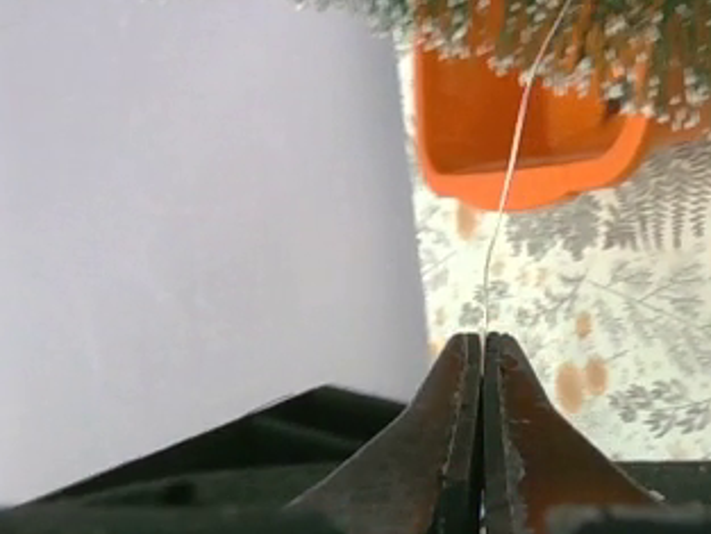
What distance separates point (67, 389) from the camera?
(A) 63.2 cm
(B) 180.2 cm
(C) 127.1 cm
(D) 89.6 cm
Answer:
(D) 89.6 cm
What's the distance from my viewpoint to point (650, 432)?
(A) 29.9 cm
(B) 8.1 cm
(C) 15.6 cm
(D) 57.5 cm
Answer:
(D) 57.5 cm
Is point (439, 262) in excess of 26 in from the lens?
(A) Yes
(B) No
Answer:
(A) Yes
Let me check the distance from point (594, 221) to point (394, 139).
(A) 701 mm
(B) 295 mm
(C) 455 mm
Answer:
(C) 455 mm
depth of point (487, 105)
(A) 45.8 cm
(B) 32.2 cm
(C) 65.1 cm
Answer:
(C) 65.1 cm
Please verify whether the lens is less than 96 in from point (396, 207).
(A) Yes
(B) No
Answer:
(A) Yes
